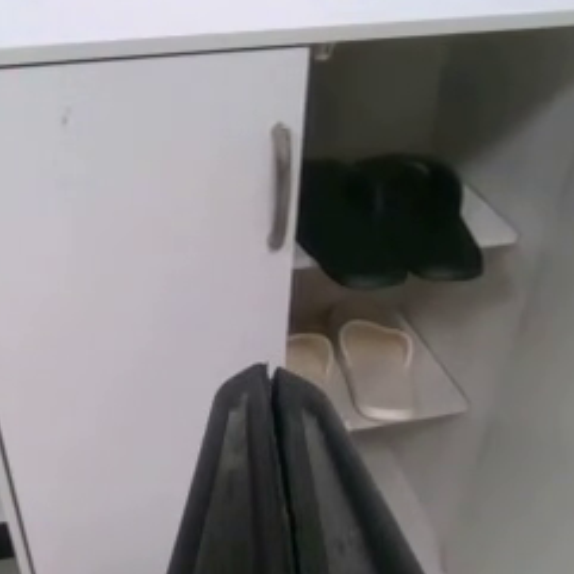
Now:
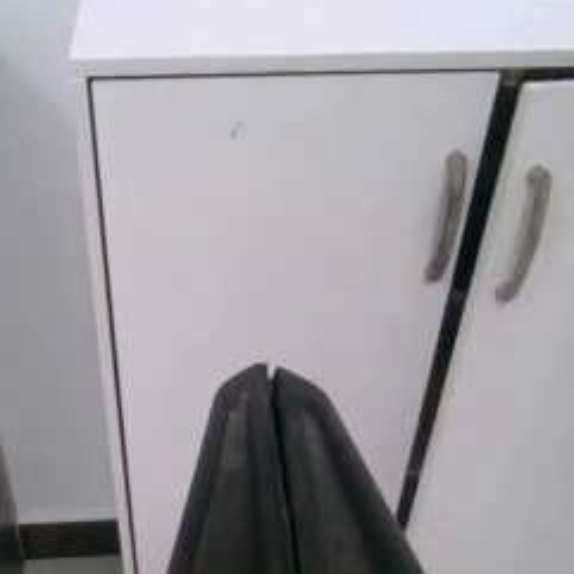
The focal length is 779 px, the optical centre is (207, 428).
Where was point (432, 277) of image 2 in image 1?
[274, 246]
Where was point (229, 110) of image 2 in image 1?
[57, 97]
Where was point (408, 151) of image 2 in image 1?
[234, 126]
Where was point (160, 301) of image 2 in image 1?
[16, 289]
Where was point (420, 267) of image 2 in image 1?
[262, 237]
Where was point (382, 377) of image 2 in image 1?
[242, 346]
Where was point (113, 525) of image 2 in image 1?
[5, 527]
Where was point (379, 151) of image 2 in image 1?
[207, 128]
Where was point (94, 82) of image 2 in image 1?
out of view
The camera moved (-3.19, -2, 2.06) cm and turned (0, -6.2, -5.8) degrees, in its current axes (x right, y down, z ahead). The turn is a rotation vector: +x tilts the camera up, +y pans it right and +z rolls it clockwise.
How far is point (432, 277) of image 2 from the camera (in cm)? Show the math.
In image 1: (274, 246)
Lens distortion: small
Without the rotation = (274, 246) rotated by (0, 6.2, 5.8) degrees = (378, 255)
Parallax in x = 378 - 432 = -54 px
Pixels from centre = 378 - 207 = 171 px
Depth = (focal length * move right - pixels from centre * move ahead) / parallax = (779 * (-3.19) - 171 * 2.06) / (-54) = (-2485.01 - 352.26) / (-54) = -2837.27 / (-54) = 52.5 cm
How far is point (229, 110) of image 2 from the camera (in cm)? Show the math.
In image 1: (57, 97)
Lens distortion: small
Without the rotation = (57, 97) rotated by (0, 6.2, 5.8) degrees = (176, 92)
Parallax in x = 176 - 229 = -53 px
Pixels from centre = 176 - 207 = -31 px
Depth = (focal length * move right - pixels from centre * move ahead) / parallax = (779 * (-3.19) - (-31) * 2.06) / (-53) = (-2485.01 - (-63.86)) / (-53) = -2421.15 / (-53) = 45.7 cm
